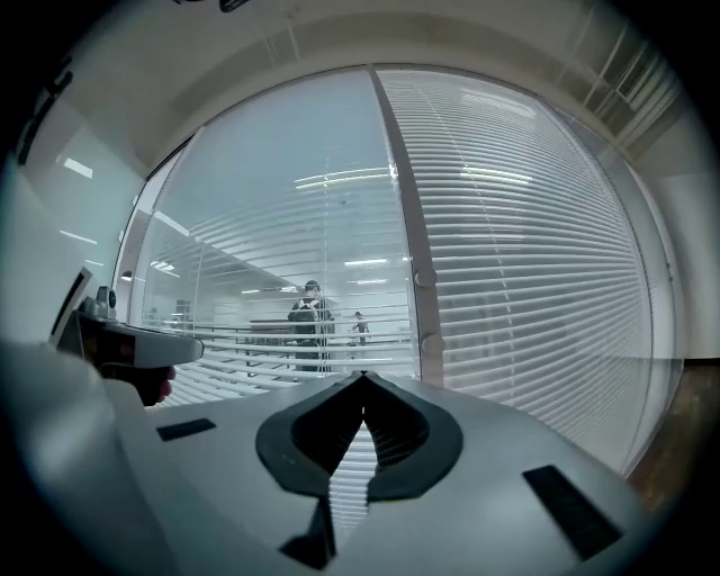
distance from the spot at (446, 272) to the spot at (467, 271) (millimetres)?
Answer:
36 mm.
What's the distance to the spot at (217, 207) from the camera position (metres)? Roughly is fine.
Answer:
0.37 m.
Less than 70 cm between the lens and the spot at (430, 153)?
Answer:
Yes.
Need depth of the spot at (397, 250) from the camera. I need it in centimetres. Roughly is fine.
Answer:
28 cm.
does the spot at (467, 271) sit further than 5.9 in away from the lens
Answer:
Yes.
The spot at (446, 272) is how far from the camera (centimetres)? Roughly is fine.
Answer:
24 cm.
